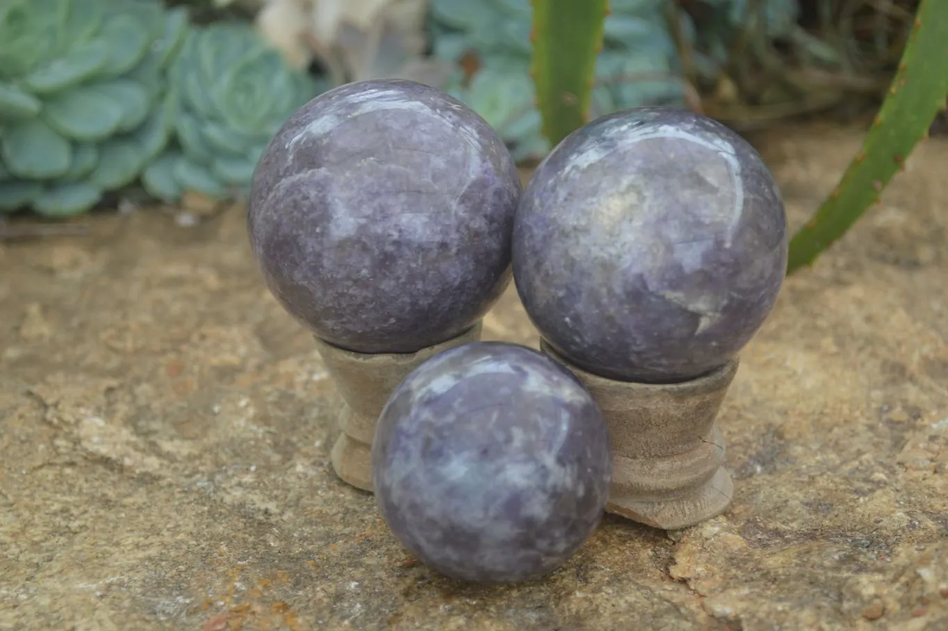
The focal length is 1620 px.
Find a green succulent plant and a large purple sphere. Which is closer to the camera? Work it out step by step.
Green succulent plant: at (223, 111), depth ≈ 56.2 cm
Large purple sphere: at (385, 216), depth ≈ 38.4 cm
Comparison: 38.4 < 56.2
Closer to the camera: large purple sphere
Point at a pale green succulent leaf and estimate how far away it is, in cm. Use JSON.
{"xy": [69, 68], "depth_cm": 54.5}
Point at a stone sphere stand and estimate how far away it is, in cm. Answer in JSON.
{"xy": [664, 446], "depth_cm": 39.9}
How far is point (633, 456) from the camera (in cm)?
40.1
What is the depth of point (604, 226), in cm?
37.1
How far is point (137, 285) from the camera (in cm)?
53.0
